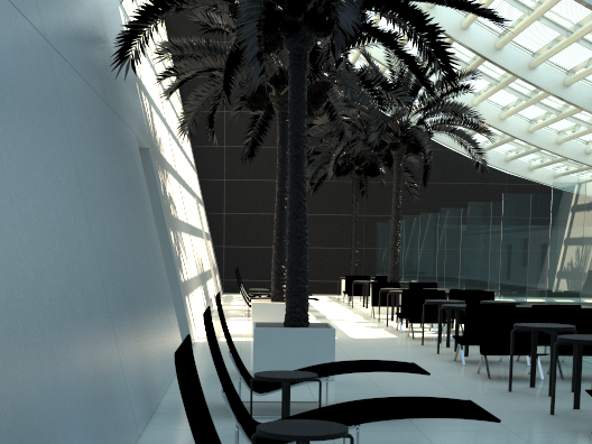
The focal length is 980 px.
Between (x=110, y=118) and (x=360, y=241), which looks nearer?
(x=110, y=118)

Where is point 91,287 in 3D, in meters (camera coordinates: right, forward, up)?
(-1.55, 7.39, -0.49)

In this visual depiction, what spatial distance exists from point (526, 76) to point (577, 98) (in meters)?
1.38

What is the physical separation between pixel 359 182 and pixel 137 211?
73.7ft

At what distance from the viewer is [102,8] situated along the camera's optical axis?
13.6m

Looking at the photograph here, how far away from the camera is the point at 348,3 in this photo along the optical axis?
11092 mm

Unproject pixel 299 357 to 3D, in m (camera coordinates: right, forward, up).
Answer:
(0.05, 11.86, -1.64)

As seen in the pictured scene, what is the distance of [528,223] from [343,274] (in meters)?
19.7

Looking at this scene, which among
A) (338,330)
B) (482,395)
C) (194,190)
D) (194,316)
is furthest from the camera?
(194,190)

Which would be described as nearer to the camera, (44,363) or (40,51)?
(44,363)

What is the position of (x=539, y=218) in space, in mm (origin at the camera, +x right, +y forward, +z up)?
(4205, 17196, 47)

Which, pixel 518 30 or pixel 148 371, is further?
pixel 518 30

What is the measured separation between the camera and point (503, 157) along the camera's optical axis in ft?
122

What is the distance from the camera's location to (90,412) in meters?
6.19

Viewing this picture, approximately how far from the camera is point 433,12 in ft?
81.3

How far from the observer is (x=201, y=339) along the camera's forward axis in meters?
17.4

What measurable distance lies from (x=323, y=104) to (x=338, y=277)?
17966 millimetres

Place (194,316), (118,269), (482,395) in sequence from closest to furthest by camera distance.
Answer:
(118,269)
(482,395)
(194,316)

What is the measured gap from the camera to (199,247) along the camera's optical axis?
2576 centimetres

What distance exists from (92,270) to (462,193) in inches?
1217

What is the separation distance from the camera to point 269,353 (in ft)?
38.8

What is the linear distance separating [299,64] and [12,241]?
7.71m

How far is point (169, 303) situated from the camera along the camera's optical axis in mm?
13652
